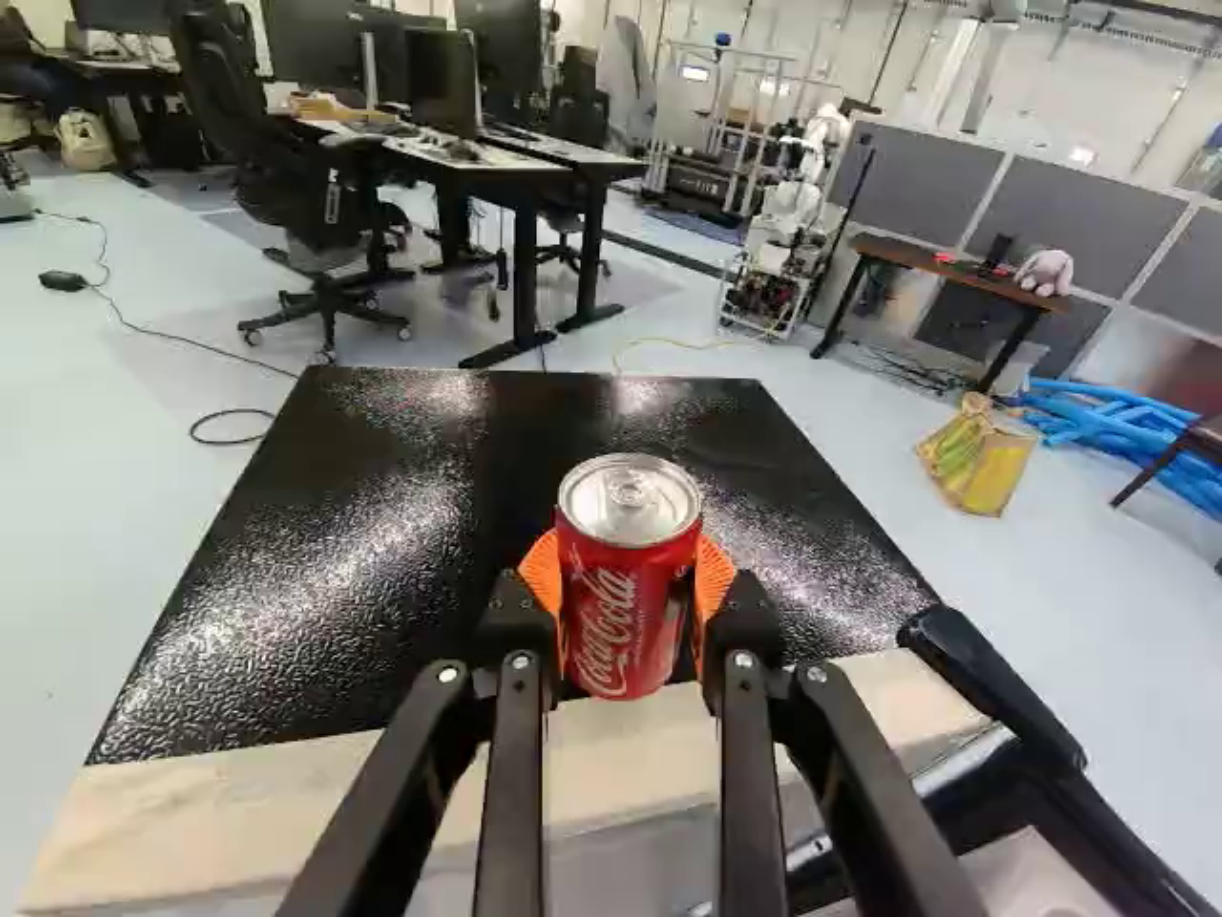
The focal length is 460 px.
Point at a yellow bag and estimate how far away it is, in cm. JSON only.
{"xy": [974, 459], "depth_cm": 179.1}
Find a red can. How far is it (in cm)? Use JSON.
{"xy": [625, 507], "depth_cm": 12.9}
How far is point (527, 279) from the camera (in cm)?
199.9
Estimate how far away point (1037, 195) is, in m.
2.310
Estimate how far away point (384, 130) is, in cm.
171.2
